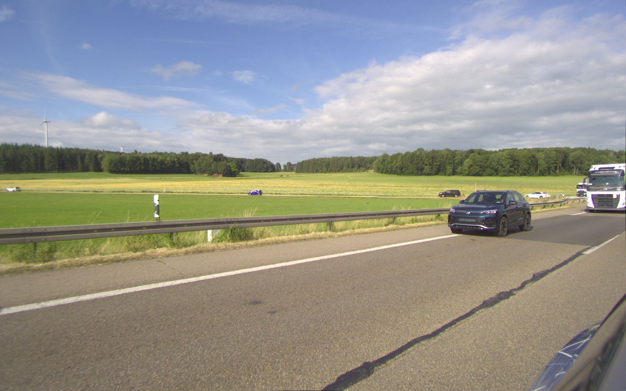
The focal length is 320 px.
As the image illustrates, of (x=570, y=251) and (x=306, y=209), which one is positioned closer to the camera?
(x=570, y=251)

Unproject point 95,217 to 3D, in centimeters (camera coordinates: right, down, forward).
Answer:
(-2264, 267, 3428)

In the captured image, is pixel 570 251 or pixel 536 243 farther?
pixel 536 243

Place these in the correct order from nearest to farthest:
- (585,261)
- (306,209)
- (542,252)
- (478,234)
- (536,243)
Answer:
1. (585,261)
2. (542,252)
3. (536,243)
4. (478,234)
5. (306,209)

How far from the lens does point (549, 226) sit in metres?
14.3

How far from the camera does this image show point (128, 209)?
4576cm

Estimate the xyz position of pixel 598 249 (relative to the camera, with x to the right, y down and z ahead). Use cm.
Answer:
(767, 147, 858)

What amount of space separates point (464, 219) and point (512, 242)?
210cm

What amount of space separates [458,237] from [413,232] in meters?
1.82

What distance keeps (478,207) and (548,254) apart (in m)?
3.78

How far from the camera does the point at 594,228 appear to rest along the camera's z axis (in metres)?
13.7

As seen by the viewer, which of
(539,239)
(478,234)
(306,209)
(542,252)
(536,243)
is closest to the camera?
(542,252)

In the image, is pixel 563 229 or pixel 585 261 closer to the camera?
pixel 585 261

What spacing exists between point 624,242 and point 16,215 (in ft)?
165

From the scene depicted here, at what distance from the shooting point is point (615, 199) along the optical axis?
25.2 meters

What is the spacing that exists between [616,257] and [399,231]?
20.7 ft

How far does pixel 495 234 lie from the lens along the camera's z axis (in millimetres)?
11714

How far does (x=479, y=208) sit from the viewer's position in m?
11.5

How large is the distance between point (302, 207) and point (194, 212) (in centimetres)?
1701

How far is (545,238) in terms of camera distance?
10.8 m

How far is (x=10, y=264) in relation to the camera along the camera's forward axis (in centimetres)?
614

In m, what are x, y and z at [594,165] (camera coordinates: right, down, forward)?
(24.82, -2.19, 28.14)

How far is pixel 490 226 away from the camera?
439 inches
